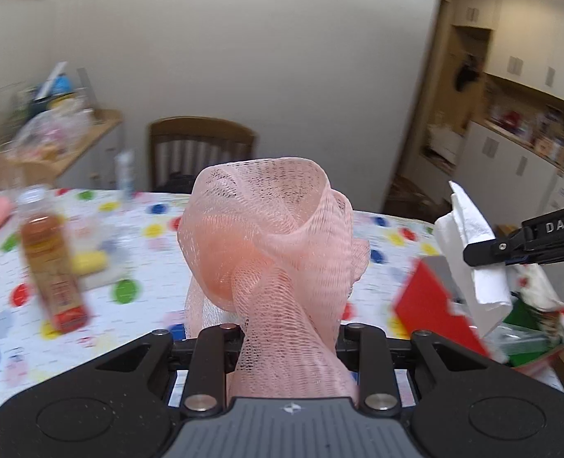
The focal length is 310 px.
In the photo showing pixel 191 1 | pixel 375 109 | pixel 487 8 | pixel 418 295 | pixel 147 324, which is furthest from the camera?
pixel 487 8

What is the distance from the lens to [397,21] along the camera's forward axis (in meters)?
1.054

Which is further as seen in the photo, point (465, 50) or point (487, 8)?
point (465, 50)

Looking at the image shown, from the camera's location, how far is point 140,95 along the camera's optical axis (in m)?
1.069

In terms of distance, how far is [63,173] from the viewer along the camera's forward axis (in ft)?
2.099

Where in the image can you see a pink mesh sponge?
(270, 244)

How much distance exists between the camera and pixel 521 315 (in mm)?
317

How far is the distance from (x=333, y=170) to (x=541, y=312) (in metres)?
1.187

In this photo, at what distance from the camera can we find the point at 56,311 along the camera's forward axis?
29.2cm

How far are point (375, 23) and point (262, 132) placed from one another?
2.291 ft

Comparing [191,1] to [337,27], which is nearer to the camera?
[191,1]

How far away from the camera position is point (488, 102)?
6.956 ft

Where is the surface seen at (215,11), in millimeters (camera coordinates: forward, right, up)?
(946, -262, 833)

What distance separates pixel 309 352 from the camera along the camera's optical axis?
8.2 centimetres

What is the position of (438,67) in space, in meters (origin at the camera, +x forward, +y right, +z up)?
(2.540, 1.569, 1.661)

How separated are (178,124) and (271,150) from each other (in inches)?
16.25

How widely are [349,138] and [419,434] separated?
1.398 metres

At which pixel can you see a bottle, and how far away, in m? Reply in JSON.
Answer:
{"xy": [54, 260], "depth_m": 0.270}

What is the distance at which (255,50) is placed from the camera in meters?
1.066
